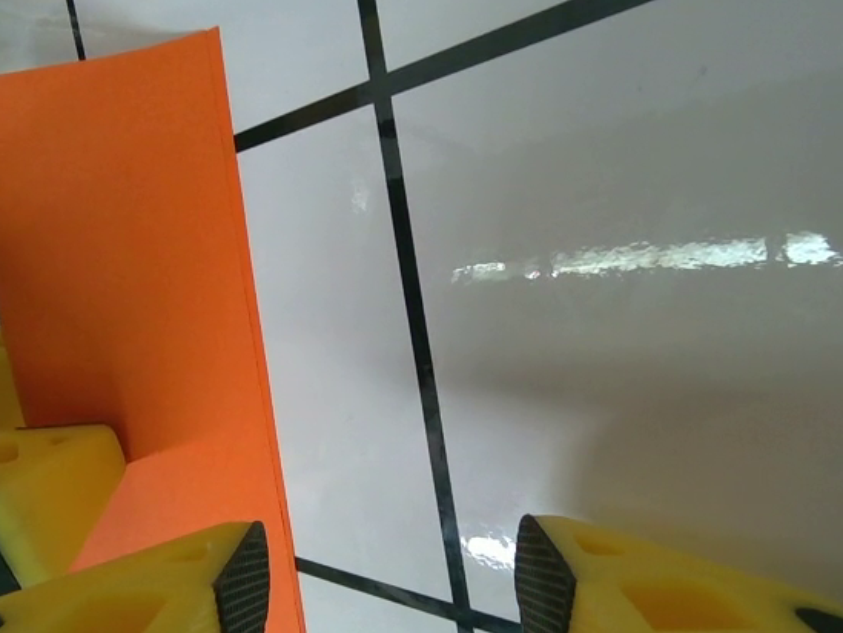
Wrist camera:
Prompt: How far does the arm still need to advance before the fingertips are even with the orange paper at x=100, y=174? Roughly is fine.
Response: 8cm.

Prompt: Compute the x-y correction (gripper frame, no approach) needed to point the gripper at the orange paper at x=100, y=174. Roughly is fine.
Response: Left: 7cm, up: 4cm.

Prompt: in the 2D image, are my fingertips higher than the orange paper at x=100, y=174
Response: No.

